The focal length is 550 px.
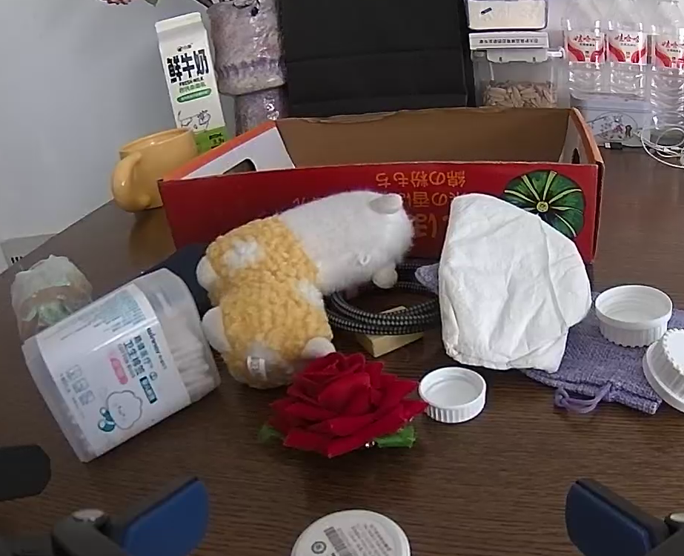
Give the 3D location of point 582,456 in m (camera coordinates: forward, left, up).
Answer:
(0.199, -0.097, -0.070)

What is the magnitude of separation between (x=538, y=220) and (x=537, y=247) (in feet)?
0.068

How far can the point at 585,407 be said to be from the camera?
21.8 centimetres

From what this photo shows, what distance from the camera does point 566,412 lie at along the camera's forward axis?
22.4 centimetres

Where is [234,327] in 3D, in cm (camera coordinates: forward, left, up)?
(24.5, 4.9, -2.2)

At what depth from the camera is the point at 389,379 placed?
0.736 feet

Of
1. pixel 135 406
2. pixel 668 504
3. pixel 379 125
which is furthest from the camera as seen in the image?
pixel 379 125

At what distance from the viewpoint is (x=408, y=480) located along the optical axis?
20.5 cm

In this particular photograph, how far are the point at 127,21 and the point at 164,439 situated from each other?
3.088 ft

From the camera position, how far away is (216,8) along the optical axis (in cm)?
73.6

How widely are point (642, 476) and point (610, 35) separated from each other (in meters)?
0.681

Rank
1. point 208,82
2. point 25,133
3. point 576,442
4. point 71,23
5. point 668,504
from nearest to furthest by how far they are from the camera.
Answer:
point 668,504
point 576,442
point 208,82
point 71,23
point 25,133

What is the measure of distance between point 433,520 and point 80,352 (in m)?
0.163

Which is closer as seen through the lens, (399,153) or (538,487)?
(538,487)

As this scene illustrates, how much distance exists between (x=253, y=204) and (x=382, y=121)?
0.230m

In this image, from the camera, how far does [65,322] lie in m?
0.232

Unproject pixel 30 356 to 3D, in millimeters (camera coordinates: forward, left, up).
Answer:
(217, 140, -30)

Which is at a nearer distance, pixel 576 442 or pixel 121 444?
pixel 576 442

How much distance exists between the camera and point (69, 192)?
3.774 feet

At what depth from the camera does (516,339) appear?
0.246 meters

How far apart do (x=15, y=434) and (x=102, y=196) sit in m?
0.955

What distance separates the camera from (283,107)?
2.677ft

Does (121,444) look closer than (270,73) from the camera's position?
Yes
